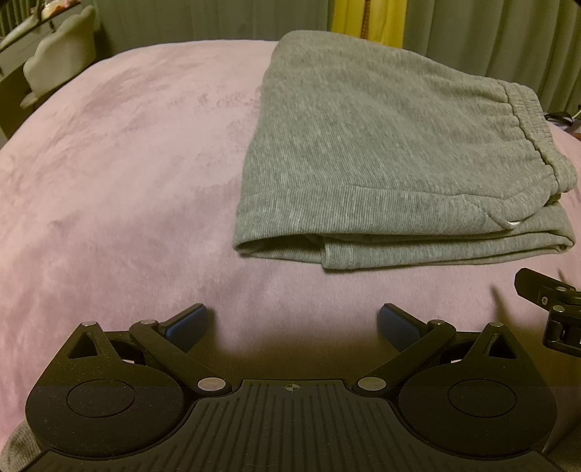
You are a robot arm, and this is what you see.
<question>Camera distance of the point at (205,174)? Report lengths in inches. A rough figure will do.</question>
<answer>I'd say 8 in.</answer>
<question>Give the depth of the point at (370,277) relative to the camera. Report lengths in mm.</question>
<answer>About 169 mm.</answer>
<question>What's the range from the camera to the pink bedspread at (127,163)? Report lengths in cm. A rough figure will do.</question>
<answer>Depth: 22 cm.</answer>
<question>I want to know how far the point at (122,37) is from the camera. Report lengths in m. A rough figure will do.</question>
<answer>Roughly 0.94 m from the viewpoint.</answer>
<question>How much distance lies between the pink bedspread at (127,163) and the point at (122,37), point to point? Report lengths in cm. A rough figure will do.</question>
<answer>About 148 cm.</answer>
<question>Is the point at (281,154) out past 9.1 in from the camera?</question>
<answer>no</answer>
